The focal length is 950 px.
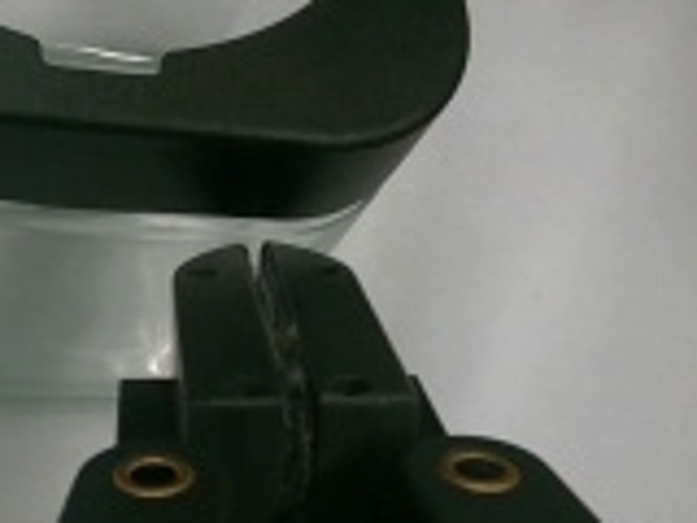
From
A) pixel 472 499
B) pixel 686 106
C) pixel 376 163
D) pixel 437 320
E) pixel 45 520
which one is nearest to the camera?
pixel 472 499

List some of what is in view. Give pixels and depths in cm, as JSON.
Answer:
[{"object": "black square collar", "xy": [71, 58], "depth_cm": 8.3}]

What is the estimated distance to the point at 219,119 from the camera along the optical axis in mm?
85

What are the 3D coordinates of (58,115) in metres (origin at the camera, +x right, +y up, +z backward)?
(-0.025, 0.013, -0.080)

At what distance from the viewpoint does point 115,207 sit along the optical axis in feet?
0.294

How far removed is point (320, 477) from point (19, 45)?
4.6cm

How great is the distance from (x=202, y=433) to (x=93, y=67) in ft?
0.111

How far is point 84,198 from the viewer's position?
0.088 metres

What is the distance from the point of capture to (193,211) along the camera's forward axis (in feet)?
0.302

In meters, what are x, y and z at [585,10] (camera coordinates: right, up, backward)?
(0.053, 0.058, -0.237)

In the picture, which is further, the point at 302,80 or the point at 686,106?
the point at 686,106

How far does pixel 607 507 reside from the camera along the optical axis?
17.9cm

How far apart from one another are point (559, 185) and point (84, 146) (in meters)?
0.144

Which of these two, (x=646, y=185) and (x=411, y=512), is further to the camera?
(x=646, y=185)

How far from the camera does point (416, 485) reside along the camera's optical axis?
2.89 inches

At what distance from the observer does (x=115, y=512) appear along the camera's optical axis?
68 millimetres

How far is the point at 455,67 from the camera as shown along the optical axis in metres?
0.096

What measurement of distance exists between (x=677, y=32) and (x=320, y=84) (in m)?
0.177
